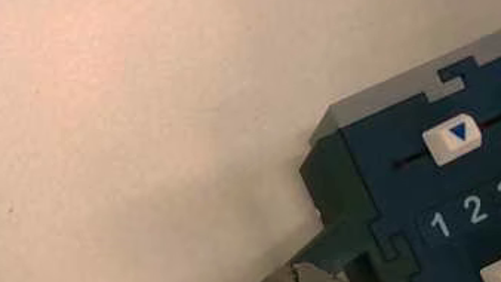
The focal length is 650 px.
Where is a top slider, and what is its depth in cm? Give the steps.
Position in the image: (454, 135)
Edges: (429, 150), (478, 126)
Size in the image = sqrt((478 - 429)^2 + (150 - 126)^2) = 55 px
Real size ≈ 1.9 cm
Distance = focal length * real size / size in the image = 650 * 1.9 / 55 = 22.5 cm
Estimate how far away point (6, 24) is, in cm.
33.7
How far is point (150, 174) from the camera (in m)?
0.330
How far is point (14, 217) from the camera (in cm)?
32.5
